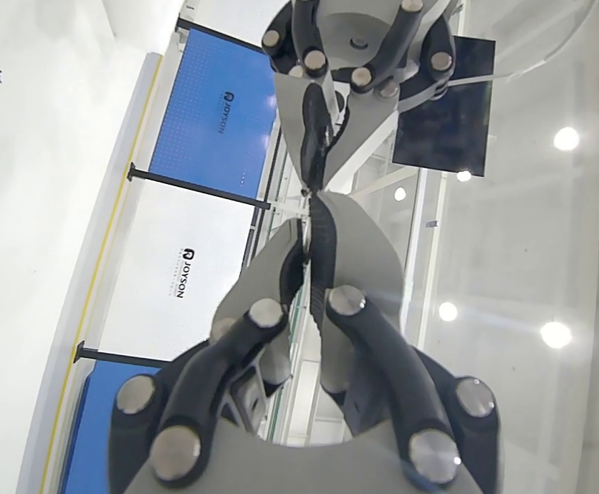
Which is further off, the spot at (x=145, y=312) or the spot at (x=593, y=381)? the spot at (x=593, y=381)
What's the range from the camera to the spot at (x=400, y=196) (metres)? about 5.12 m
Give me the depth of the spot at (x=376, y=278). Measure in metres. about 0.10 m
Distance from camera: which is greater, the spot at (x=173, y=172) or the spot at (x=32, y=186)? the spot at (x=173, y=172)
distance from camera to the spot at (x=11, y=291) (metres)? about 0.28 m
